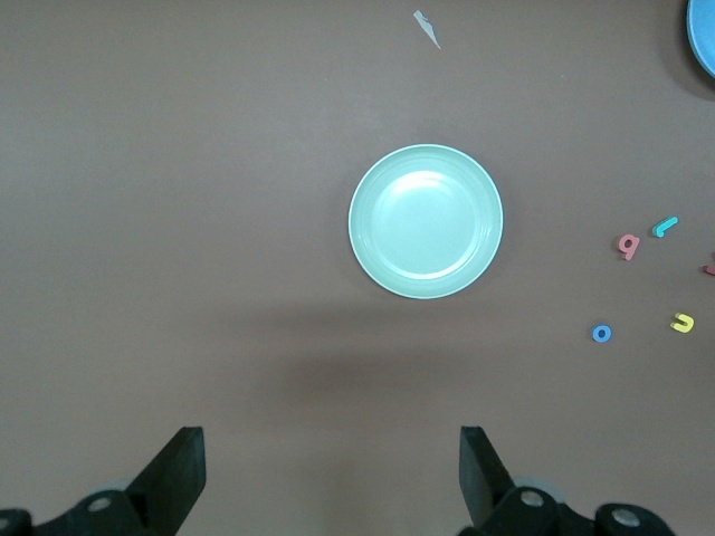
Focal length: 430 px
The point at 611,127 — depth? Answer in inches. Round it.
22 inches
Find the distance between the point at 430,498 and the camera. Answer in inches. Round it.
25 inches
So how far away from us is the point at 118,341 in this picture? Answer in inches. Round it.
24 inches
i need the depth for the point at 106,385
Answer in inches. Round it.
24 inches
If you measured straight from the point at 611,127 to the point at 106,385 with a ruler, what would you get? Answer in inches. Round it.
31 inches
